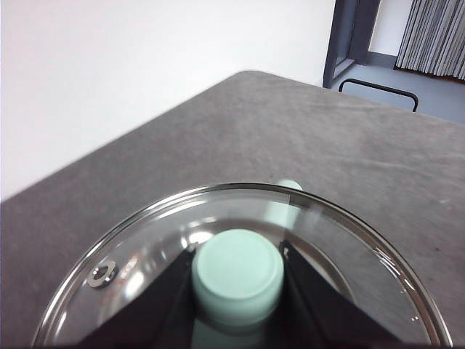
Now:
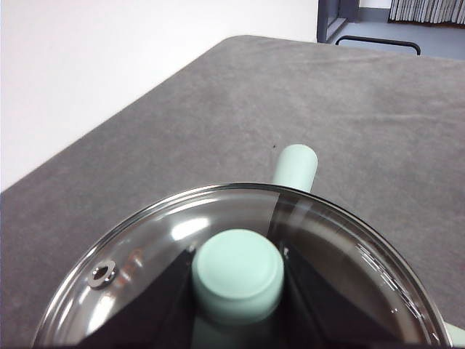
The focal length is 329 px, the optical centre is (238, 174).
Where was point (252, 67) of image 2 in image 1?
[260, 102]
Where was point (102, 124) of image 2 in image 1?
[121, 137]
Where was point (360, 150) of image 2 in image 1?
[345, 189]
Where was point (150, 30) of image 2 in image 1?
[174, 60]
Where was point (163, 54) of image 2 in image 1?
[183, 81]
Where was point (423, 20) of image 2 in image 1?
[427, 71]
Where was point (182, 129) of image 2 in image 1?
[191, 150]
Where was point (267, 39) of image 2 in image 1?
[276, 78]
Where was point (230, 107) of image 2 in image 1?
[237, 137]
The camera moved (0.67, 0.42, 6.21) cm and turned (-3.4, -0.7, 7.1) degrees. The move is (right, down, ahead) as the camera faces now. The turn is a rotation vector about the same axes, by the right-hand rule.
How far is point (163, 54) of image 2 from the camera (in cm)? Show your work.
Match in image 1: (183, 81)
Lens distortion: small
With the camera's turn undone = (183, 81) rotated by (3.4, 0.7, -7.1) degrees = (174, 67)
Shift in y = 67 - 54 = 13 px
Pixels from centre = 67 - 174 = -107 px
Depth = (focal length · move down - pixels from centre · move ahead) / shift = (329 · 0.42 - (-107) · 6.21) / 13 = (138.18 - (-664.47)) / 13 = 802.65 / 13 = 61.7 cm
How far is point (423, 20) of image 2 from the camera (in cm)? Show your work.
Match in image 1: (427, 71)
Lens distortion: small
With the camera's turn undone = (427, 71) rotated by (3.4, 0.7, -7.1) degrees = (421, 25)
Shift in y = 25 - 20 = 5 px, too small to triangulate
Depth ≈ 273.0 cm
